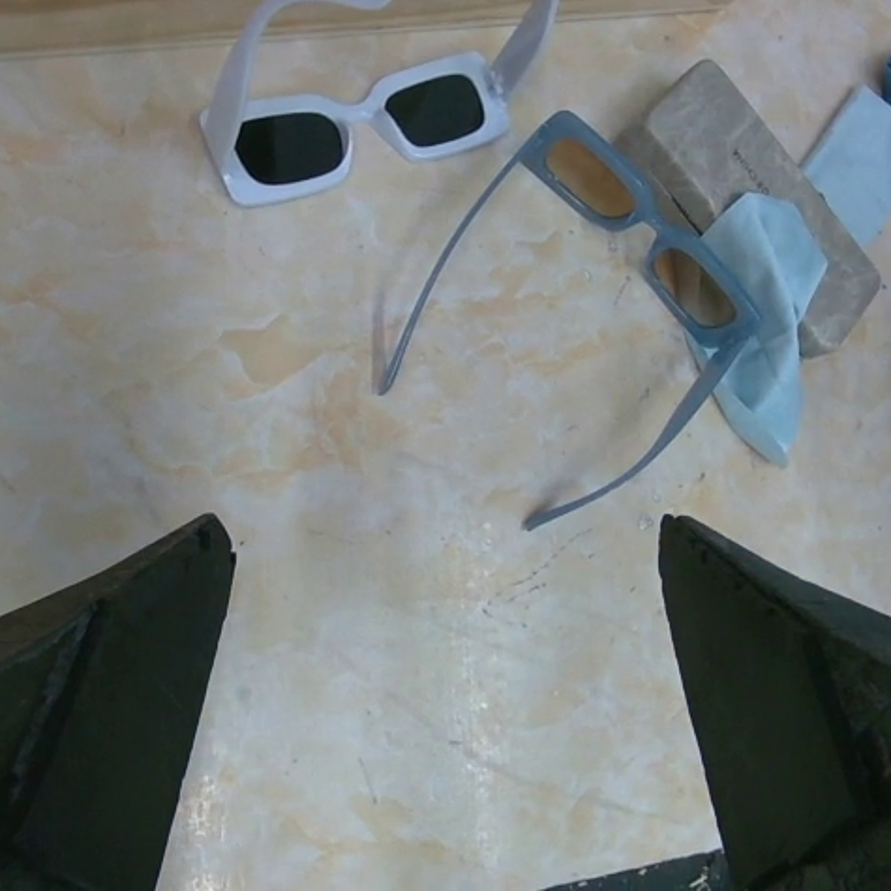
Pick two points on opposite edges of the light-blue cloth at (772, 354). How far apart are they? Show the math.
Physical size ~ 14.0 cm
Opposite edges: (761, 196), (780, 464)
Size in the image = sqrt((780 - 761)**2 + (464 - 196)**2) = 269 px
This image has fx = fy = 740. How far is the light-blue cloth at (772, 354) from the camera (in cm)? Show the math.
Distance from the camera = focal length * physical size / size in the image = 740 * 14.0 / 269 = 38.5 cm
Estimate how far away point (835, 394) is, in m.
0.426
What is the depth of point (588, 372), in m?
0.368
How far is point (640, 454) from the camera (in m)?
0.374
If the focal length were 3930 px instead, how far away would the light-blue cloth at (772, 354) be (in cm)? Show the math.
Distance from the camera = focal length * physical size / size in the image = 3930 * 14.0 / 269 = 204.5 cm
